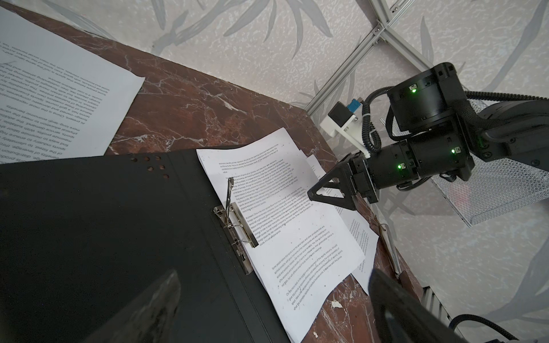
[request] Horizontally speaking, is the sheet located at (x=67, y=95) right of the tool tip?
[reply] No
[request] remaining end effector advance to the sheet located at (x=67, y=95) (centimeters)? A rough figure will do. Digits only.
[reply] 21
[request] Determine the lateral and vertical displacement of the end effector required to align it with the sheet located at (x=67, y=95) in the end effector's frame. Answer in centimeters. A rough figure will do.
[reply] left 27 / up 6
